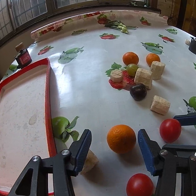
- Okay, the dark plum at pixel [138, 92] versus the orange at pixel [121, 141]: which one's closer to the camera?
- The orange is closer to the camera.
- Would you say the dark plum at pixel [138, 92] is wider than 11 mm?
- yep
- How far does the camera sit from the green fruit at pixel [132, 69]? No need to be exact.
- Somewhere near 201 mm.
